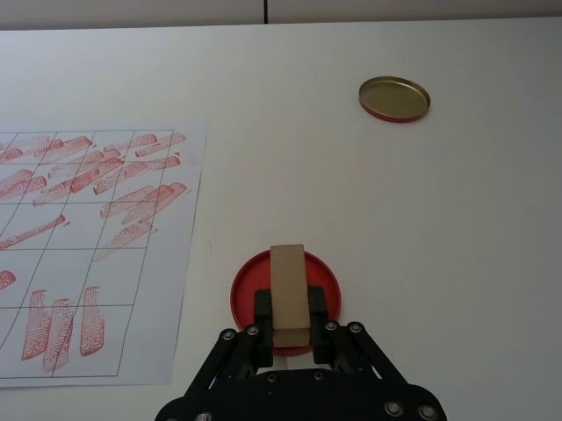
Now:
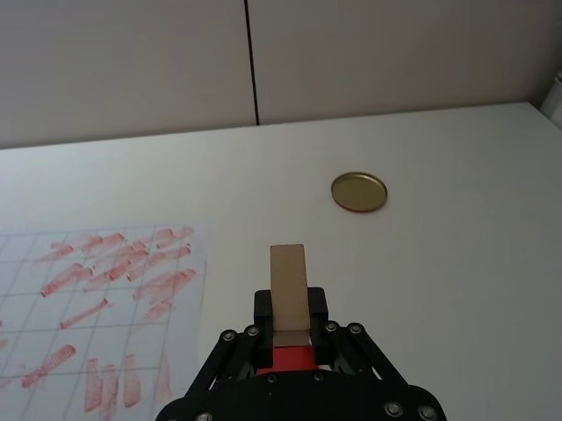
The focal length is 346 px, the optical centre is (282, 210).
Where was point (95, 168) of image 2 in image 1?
[58, 62]
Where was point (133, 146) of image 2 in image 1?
[109, 39]
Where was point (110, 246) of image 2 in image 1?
[72, 152]
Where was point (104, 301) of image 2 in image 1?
[60, 217]
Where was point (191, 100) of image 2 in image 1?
out of view
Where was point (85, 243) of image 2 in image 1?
[40, 146]
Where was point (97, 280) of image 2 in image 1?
[53, 191]
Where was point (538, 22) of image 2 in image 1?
out of view
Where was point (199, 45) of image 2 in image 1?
out of view
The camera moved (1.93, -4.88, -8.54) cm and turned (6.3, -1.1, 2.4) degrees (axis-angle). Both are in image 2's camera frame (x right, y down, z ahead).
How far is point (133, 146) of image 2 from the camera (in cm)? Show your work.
Same point in image 1: (109, 39)
Lens distortion: small
With the camera's turn undone = (109, 39) rotated by (-6.3, 1.1, -2.4) degrees = (119, 92)
Disparity in y = 92 − 146 = -54 px
Pixels from centre = 92 − 210 = -118 px
Depth = (focal length × move down − pixels from centre × move ahead) ÷ disparity = (346 × (-4.88) − (-118) × (-8.54)) ÷ (-54) = (-1688.48 − 1007.72) ÷ (-54) = -2696.2 ÷ (-54) = 49.9 cm
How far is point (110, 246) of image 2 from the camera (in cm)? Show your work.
Same point in image 1: (72, 152)
Lens distortion: small
With the camera's turn undone = (72, 152) rotated by (-6.3, 1.1, -2.4) degrees = (82, 199)
Disparity in y = 199 − 246 = -47 px
Pixels from centre = 199 − 210 = -11 px
Depth = (focal length × move down − pixels from centre × move ahead) ÷ disparity = (346 × (-4.88) − (-11) × (-8.54)) ÷ (-47) = (-1688.48 − 93.94) ÷ (-47) = -1782.42 ÷ (-47) = 37.9 cm
